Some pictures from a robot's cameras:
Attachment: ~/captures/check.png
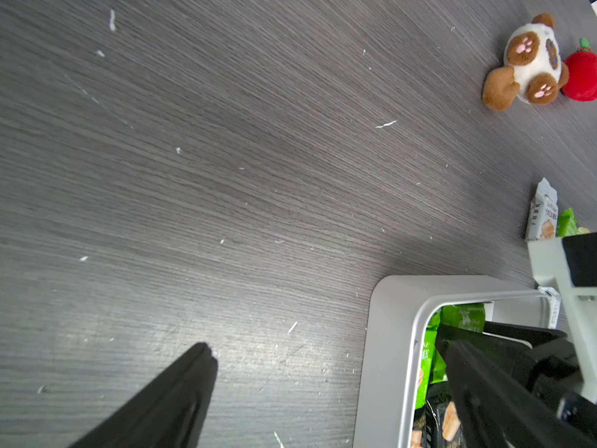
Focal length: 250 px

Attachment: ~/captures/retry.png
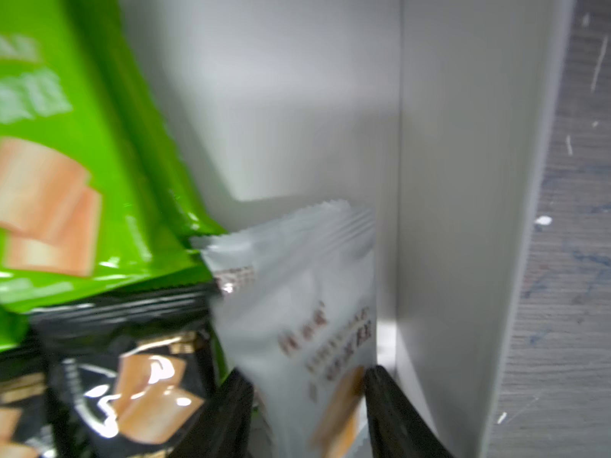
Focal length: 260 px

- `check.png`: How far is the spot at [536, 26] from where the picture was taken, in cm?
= 22.8
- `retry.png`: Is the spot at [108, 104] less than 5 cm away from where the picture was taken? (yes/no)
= no
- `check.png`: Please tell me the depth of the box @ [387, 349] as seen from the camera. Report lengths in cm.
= 18.9
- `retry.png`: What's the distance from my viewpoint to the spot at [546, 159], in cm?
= 9.7
